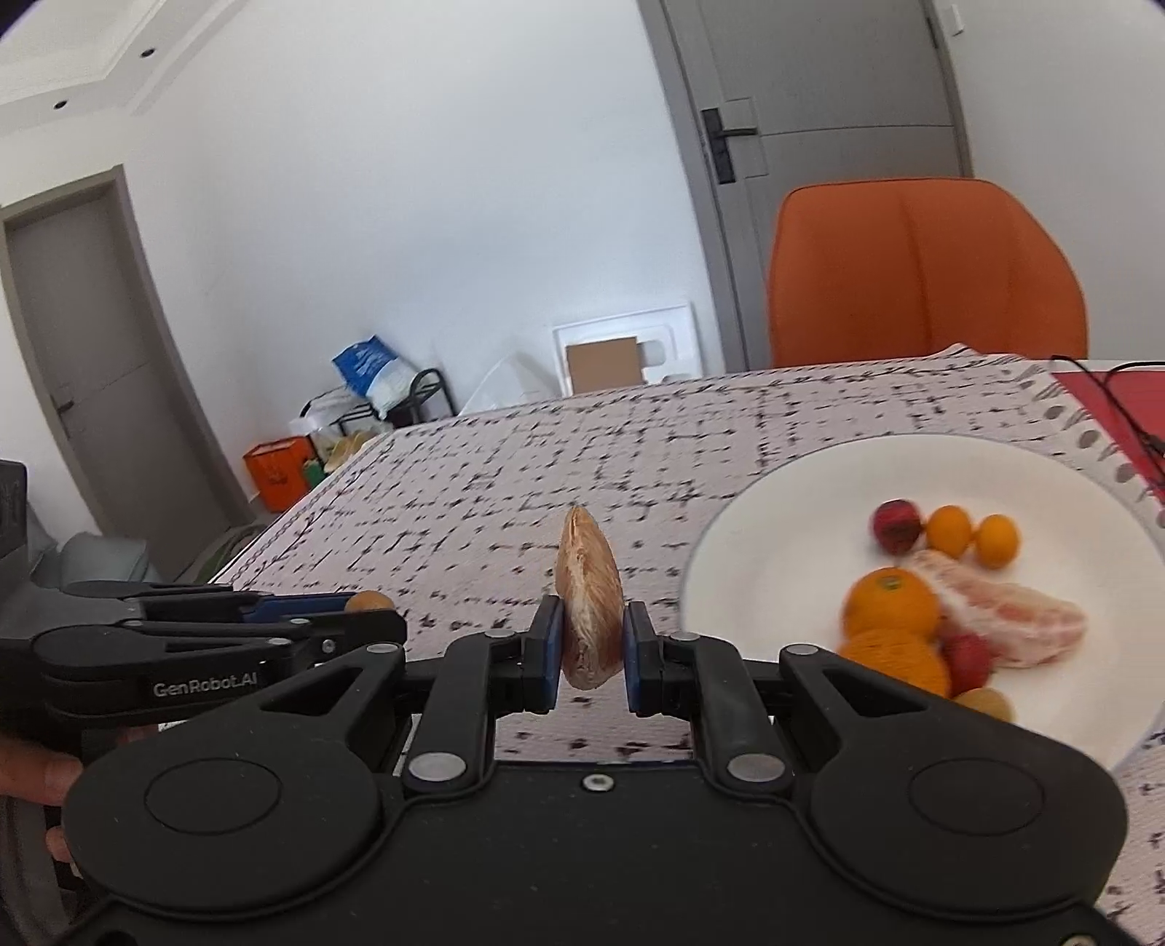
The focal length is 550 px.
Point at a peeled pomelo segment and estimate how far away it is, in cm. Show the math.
Location: (590, 607)
Opposite edges: (562, 599), (623, 593)
Span in pixels = sqrt((623 - 562)^2 + (599 - 593)^2) = 61 px
Physical span ≈ 1.5 cm
Depth = focal length * physical span / span in pixels = 550 * 1.5 / 61 = 13.5 cm
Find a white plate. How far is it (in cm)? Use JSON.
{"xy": [772, 524], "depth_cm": 23.7}
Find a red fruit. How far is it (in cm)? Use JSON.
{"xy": [896, 524], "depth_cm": 21.6}
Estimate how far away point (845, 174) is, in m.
1.26
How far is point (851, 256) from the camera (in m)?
0.60
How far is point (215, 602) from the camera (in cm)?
18.3
